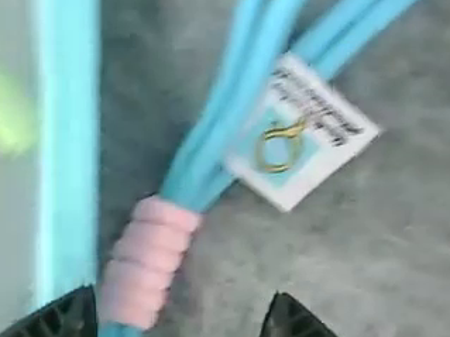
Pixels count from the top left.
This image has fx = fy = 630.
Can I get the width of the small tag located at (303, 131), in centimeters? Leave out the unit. 3.0
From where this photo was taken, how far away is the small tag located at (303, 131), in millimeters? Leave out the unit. 155
